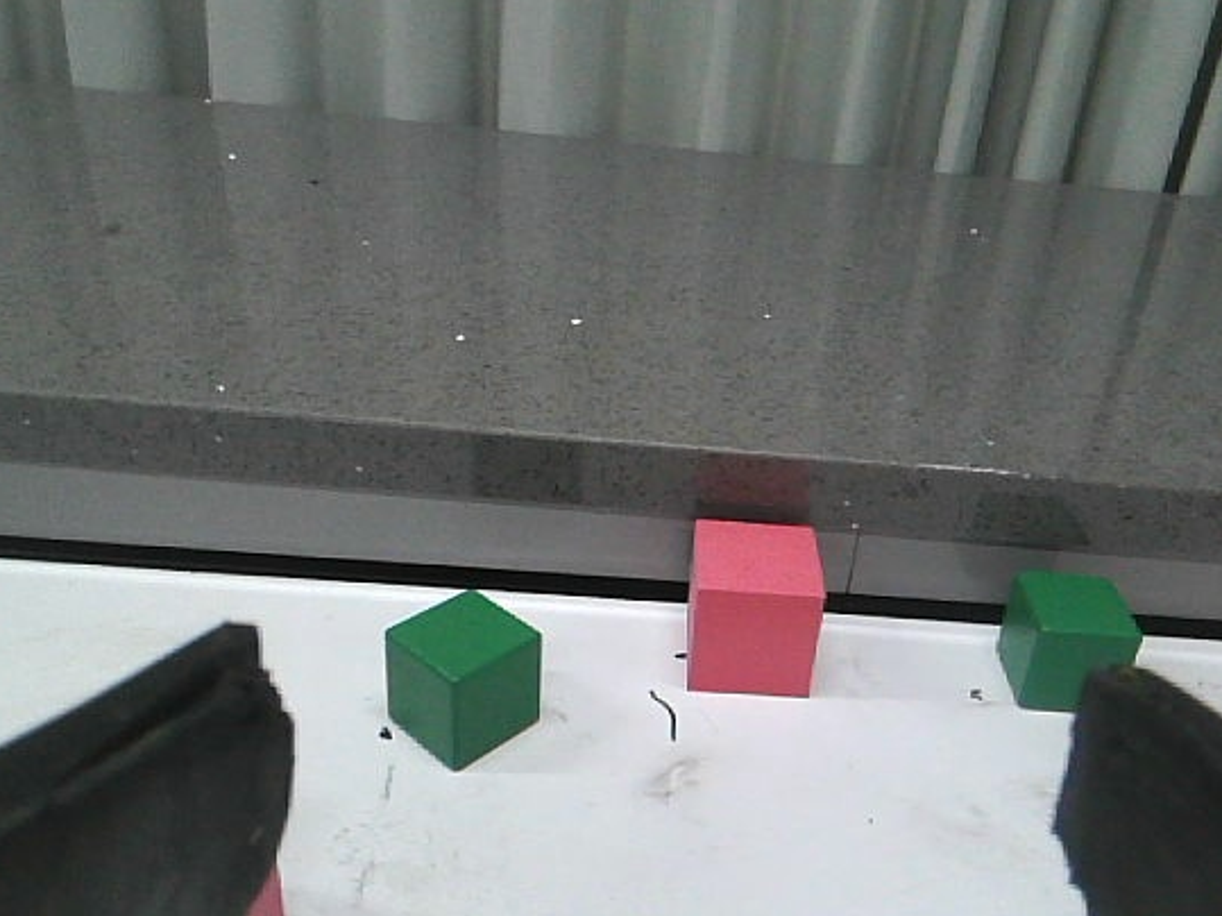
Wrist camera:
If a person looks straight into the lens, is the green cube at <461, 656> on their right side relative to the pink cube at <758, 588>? Yes
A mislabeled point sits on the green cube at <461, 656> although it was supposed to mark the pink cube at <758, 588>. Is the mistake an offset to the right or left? Left
